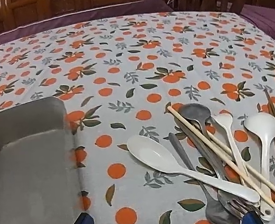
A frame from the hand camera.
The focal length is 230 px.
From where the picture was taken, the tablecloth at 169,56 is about 45.4 centimeters away.
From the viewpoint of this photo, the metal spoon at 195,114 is 30.8 centimeters away.
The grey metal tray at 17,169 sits 26.2 centimeters from the camera.
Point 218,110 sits 32.4 centimeters from the camera.
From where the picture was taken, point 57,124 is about 30.3 centimeters away.
